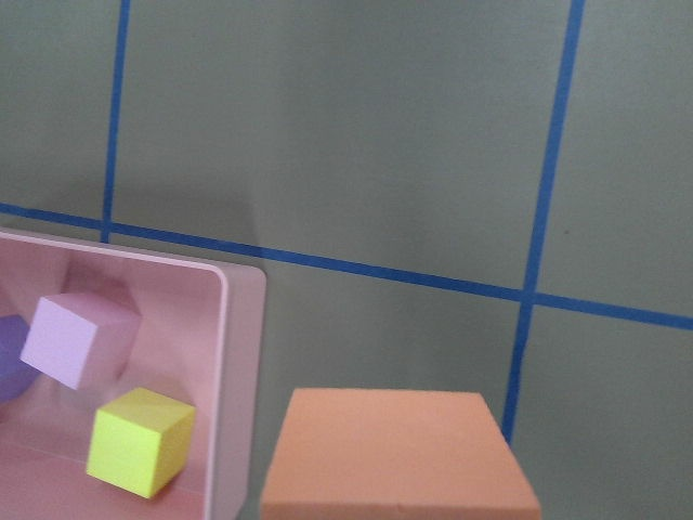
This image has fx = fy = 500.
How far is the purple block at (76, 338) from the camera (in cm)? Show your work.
Actual span ≈ 8.7 cm
Edges: (32, 324), (128, 356)
Span in pixels = sqrt((128 - 32)^2 + (356 - 324)^2) = 101 px
Distance from the camera = focal length * actual span / span in pixels = 500 * 8.7 / 101 = 43.1 cm
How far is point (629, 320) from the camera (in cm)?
37.7
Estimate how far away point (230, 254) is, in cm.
45.0
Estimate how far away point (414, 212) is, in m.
0.410
